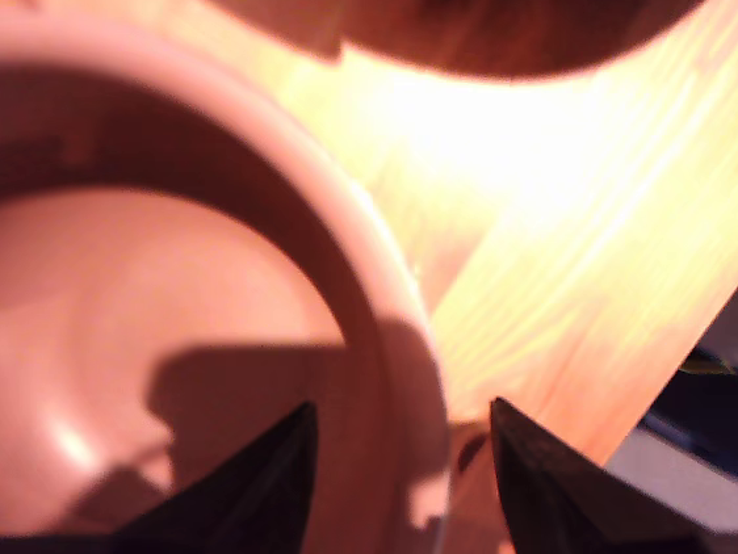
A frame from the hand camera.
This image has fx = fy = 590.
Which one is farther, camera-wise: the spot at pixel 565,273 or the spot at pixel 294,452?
The spot at pixel 565,273.
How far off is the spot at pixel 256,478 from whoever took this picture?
96 mm.
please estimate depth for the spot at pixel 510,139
226 mm.
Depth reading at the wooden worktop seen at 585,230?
226 mm.
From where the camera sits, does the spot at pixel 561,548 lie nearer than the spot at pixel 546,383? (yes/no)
Yes.
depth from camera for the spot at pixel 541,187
227 mm.
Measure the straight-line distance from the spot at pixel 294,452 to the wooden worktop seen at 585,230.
159 mm.
